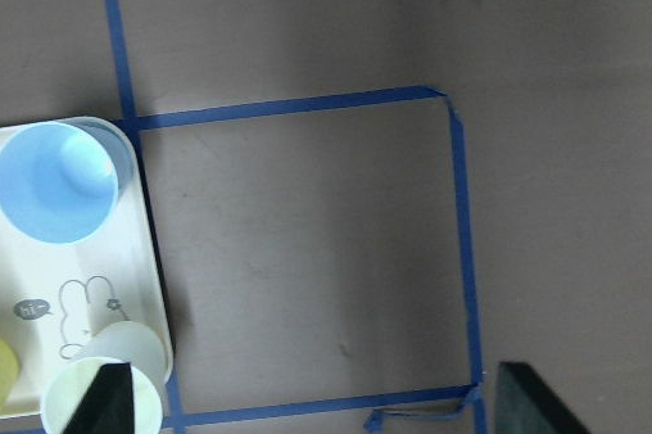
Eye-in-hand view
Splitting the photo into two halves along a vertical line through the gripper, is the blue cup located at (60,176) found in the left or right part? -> left
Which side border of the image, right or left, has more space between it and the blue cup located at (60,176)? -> right
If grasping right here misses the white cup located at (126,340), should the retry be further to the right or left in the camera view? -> left
